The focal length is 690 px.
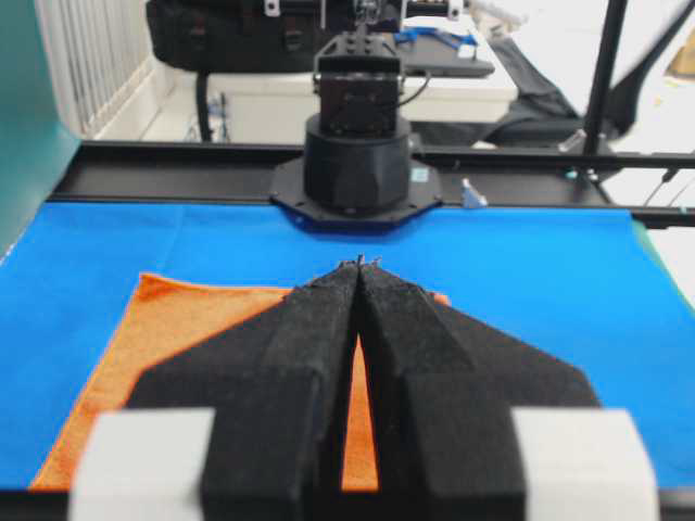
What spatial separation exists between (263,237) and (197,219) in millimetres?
87

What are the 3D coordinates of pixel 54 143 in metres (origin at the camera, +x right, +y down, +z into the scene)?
(-0.350, -0.140, 0.861)

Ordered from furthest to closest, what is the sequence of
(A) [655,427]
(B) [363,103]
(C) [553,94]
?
1. (C) [553,94]
2. (B) [363,103]
3. (A) [655,427]

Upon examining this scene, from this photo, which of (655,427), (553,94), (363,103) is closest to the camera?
(655,427)

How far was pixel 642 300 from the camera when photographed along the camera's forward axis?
2.165 feet

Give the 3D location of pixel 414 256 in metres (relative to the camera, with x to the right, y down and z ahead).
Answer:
(0.083, 0.001, 0.723)

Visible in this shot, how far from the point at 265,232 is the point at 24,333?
0.883 ft

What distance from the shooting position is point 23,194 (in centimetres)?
76.9

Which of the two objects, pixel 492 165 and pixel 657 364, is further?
pixel 492 165

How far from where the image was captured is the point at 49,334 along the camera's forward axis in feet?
1.971

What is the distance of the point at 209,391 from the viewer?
73mm

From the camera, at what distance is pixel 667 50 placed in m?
1.391

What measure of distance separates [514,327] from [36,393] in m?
0.405

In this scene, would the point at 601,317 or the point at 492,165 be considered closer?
the point at 601,317

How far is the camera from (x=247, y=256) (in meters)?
0.718

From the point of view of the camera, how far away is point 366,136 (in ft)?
2.413

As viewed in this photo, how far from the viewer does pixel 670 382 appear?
0.559 m

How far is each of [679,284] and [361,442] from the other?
0.399 meters

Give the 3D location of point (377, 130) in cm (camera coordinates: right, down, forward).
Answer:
(4.5, -13.3, 73.2)

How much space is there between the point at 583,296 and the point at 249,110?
902 millimetres

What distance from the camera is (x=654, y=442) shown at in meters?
0.502

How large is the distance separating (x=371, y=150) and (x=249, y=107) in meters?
0.718
